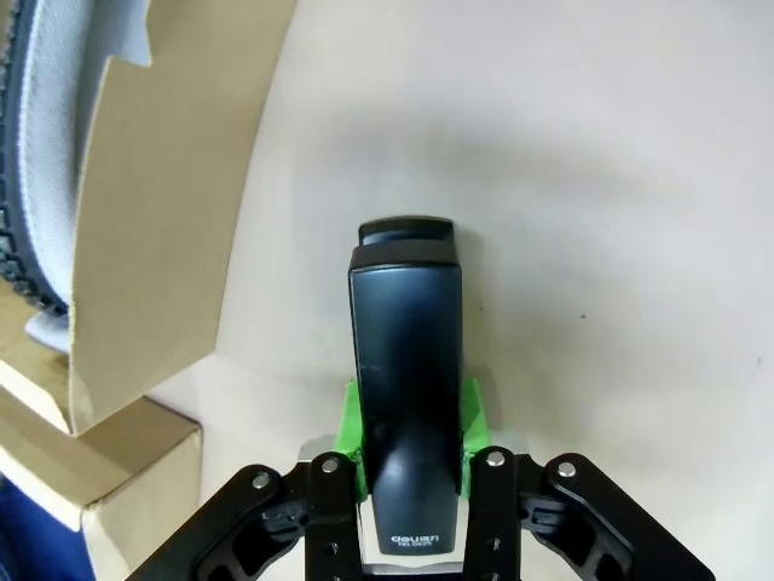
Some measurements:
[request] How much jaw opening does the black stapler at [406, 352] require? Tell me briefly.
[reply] 26 mm or so.
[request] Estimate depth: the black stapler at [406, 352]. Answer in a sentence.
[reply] Its depth is about 109 mm.
